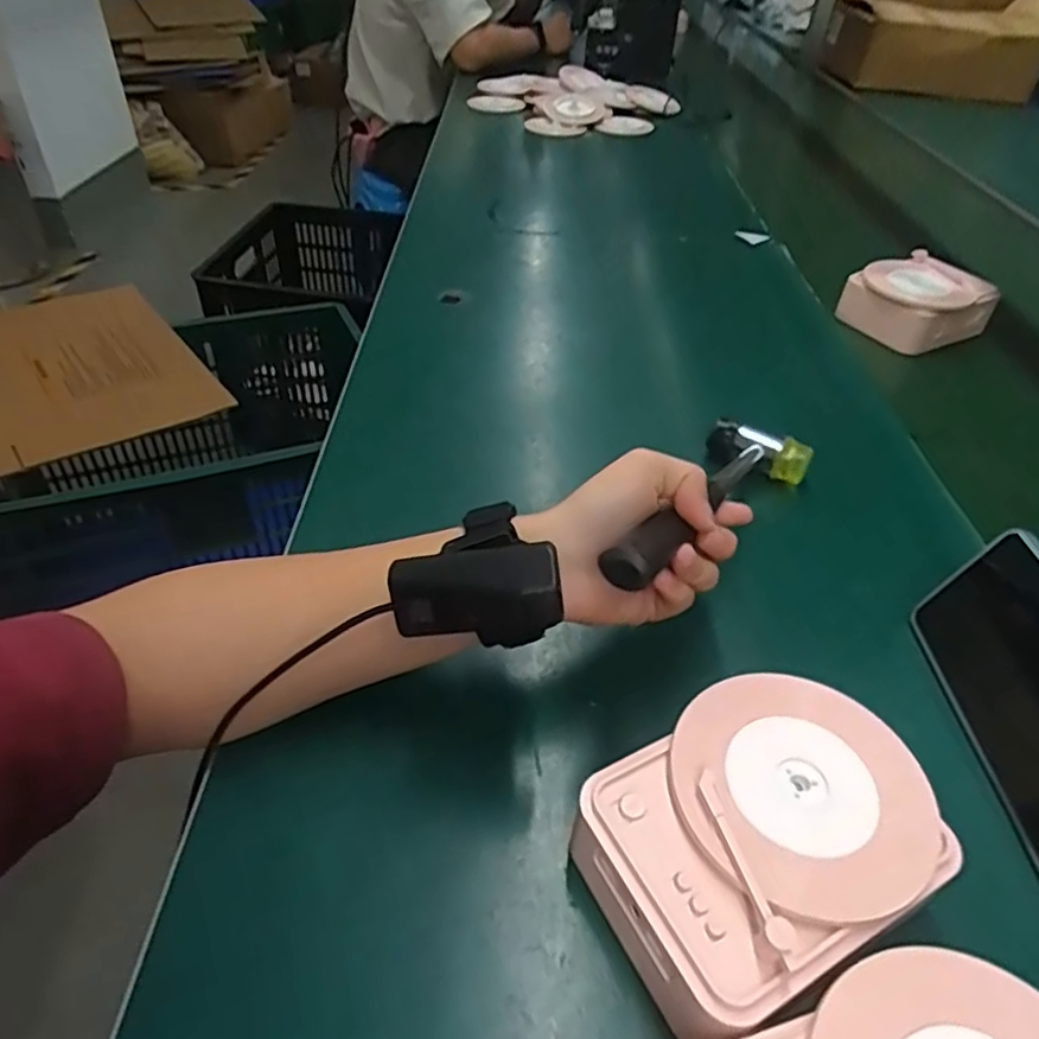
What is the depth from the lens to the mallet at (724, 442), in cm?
40.1
